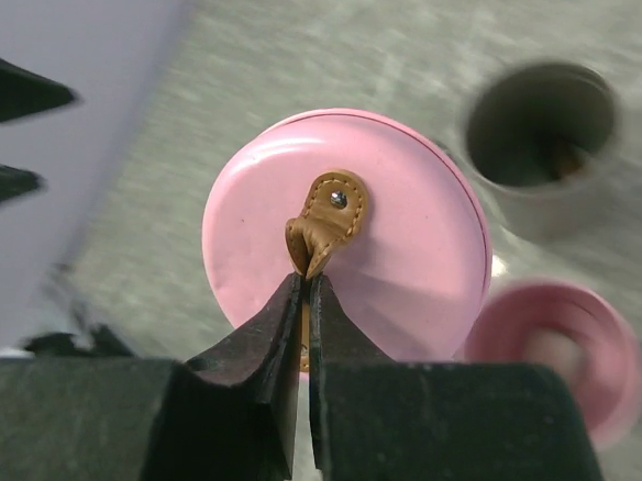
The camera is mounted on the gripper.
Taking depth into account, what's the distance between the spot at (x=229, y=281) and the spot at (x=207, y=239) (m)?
Approximately 0.018 metres.
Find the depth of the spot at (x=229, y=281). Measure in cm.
I'd estimate 16.8 centimetres.
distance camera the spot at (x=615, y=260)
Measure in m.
The camera is 0.391 metres from the spot at (x=615, y=260).
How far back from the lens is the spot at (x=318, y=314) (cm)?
Looks like 10.6 centimetres.
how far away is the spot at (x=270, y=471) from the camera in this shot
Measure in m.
Looks like 0.077 metres.
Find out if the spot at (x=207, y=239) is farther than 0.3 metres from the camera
no
